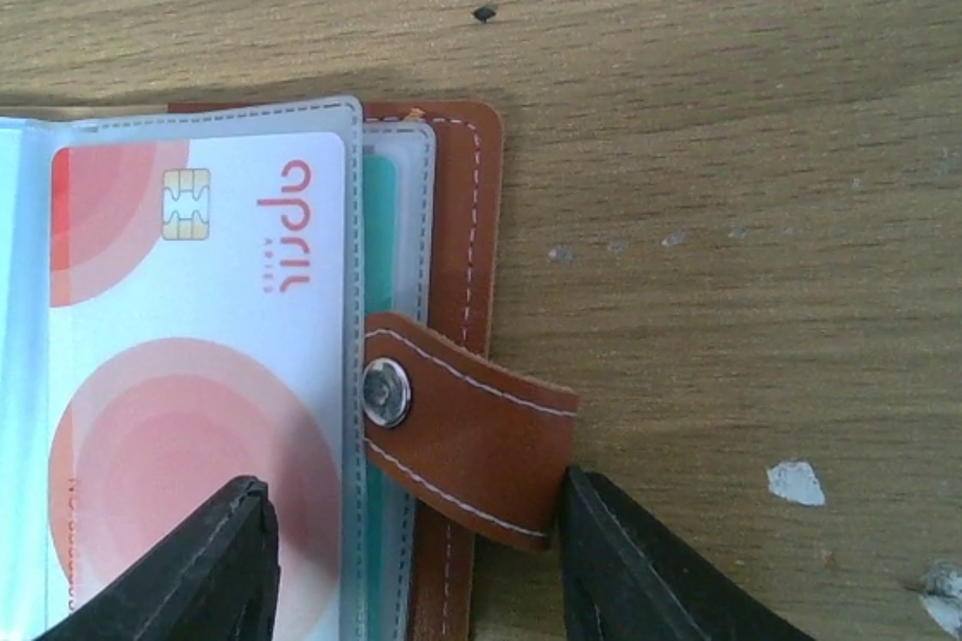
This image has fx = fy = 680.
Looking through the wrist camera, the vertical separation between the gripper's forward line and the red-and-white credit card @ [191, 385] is 11 millimetres up.
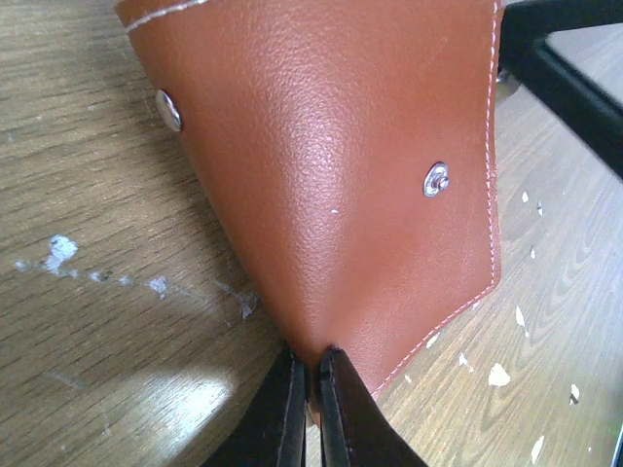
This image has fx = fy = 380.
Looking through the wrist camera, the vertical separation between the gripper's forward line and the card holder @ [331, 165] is 53 millimetres up.
